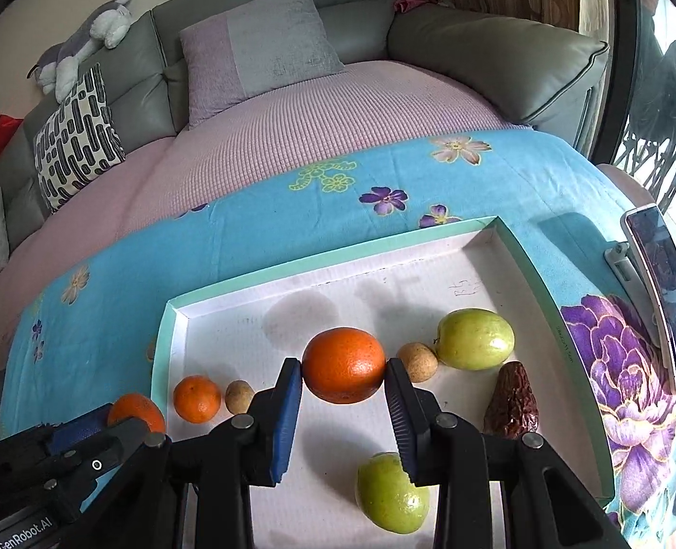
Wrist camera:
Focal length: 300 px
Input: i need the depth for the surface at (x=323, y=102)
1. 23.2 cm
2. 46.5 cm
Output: 2. 46.5 cm
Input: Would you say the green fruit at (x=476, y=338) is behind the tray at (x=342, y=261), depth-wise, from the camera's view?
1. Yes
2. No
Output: 2. No
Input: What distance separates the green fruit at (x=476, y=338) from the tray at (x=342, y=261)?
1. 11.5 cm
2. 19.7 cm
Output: 1. 11.5 cm
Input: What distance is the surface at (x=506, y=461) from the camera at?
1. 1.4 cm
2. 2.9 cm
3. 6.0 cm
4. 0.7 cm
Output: 3. 6.0 cm
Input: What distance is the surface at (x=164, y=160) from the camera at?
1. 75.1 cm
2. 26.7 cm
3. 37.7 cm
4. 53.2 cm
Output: 4. 53.2 cm
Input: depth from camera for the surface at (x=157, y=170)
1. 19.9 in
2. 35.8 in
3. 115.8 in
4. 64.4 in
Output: 1. 19.9 in
